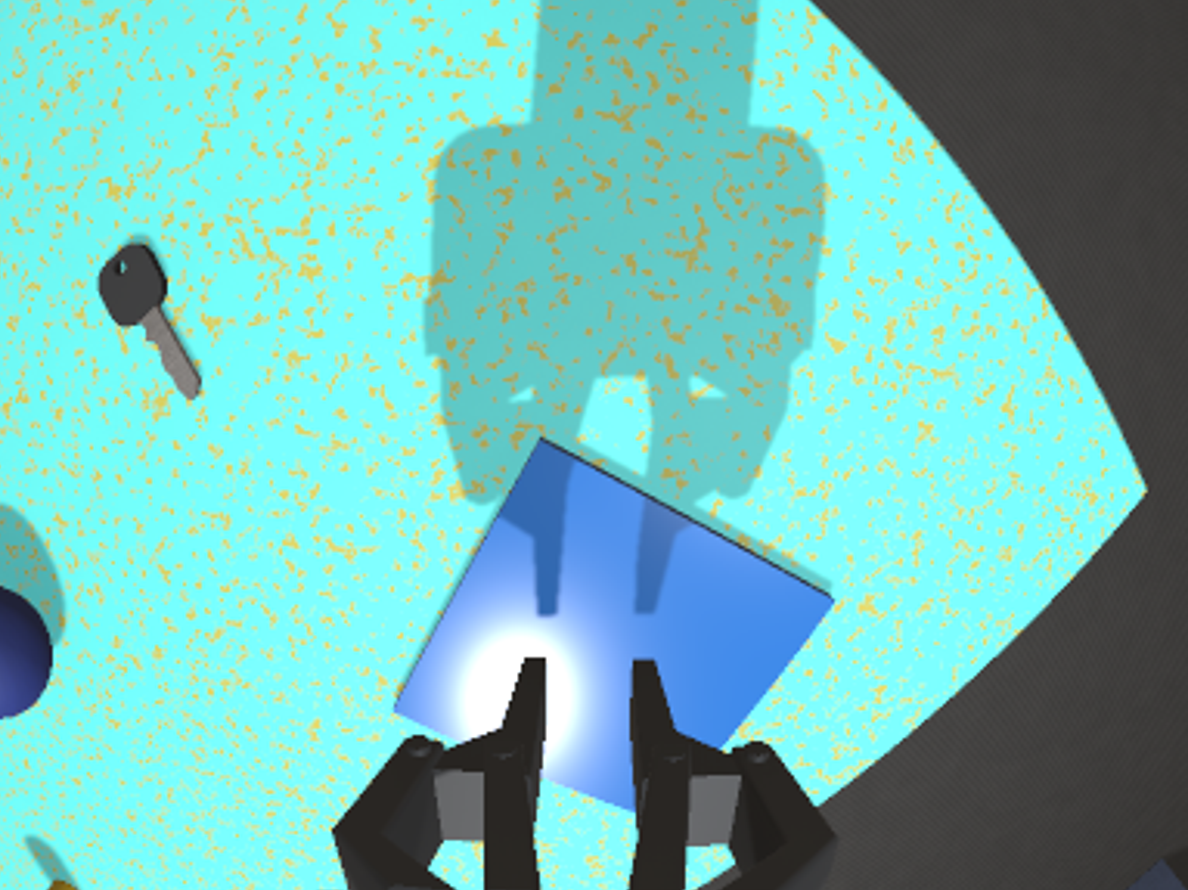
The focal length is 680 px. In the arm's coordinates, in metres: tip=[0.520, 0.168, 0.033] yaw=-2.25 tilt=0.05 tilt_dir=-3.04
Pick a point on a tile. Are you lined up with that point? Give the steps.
Tile: at (603, 609)
Where the gripper would land: (586, 641)
Offset right in the image ≈ 0.004 m
Offset up in the image ≈ 0.010 m
Image right, in the arm's axes = (cos(yaw), sin(yaw)) = (cos(-2.25), sin(-2.25)) = (-0.628, -0.778)
Image up, in the arm's axes = (-sin(yaw), cos(yaw)) = (0.778, -0.628)
Move = offset right * image right + offset up * image up = 0.004 * (-0.628, -0.778) + 0.010 * (0.778, -0.628) = (0.005, -0.009) m
Target = tip + move = (0.520, 0.168) + (0.005, -0.009) = (0.525, 0.159) m
Length of the move = sqrt(0.005^2 + (-0.009)^2) = 0.010 m
Lined up (within 0.02 m)? 0.010 < 0.02, so yes
